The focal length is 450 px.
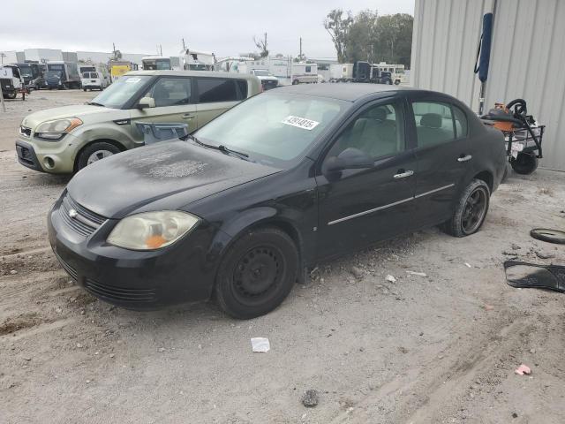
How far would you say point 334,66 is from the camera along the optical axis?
144 feet

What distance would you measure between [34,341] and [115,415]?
97cm

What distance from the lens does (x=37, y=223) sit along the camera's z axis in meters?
5.09

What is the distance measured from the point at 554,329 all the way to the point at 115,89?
22.9ft

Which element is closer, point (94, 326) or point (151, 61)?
point (94, 326)

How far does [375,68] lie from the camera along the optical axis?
31.0m

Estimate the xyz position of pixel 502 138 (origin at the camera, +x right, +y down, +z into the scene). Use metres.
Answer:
(2.54, -0.85, 5.22)

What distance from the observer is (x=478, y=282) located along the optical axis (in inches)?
160

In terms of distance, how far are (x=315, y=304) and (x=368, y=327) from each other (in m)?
0.47

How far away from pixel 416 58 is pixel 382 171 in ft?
24.8

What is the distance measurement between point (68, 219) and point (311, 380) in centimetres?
201

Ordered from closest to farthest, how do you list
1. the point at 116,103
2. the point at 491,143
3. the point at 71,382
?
the point at 71,382 < the point at 491,143 < the point at 116,103

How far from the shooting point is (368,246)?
155 inches

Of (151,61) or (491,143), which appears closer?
(491,143)

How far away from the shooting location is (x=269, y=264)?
128 inches

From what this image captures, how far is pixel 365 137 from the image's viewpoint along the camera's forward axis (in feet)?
12.4

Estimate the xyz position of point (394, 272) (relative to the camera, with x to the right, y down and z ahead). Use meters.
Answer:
(1.02, 0.55, 4.15)

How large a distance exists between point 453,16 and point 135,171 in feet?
27.7

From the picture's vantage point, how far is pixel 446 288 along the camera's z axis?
393 cm

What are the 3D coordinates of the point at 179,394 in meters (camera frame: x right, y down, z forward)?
(-0.59, 1.05, 2.62)

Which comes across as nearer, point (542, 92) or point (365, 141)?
point (365, 141)

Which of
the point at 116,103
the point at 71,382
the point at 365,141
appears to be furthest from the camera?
the point at 116,103

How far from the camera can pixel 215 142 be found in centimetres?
402
